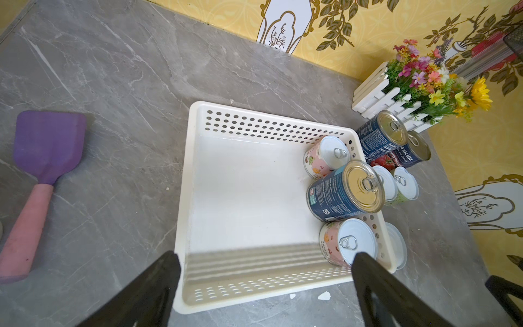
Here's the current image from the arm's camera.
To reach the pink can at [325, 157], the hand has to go right.
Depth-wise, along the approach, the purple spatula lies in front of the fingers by 186 mm.
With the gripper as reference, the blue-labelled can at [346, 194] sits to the right.
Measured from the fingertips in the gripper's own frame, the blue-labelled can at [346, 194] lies 133 mm right, 91 mm down and 173 mm forward.
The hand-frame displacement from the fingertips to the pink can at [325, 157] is 128 mm right, 76 mm down and 267 mm forward.
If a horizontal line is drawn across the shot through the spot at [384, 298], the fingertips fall above it.
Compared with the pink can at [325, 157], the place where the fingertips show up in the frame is lower.
